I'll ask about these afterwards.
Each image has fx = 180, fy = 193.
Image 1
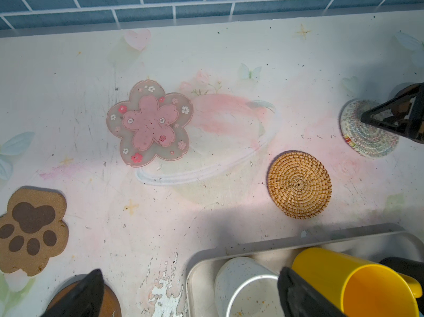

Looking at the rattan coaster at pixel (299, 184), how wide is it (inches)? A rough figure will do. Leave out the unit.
4

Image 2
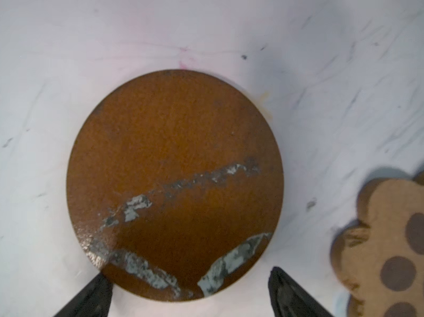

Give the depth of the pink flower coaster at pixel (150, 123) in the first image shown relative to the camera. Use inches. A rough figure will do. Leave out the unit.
13

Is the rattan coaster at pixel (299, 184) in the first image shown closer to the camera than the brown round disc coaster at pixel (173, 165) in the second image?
No

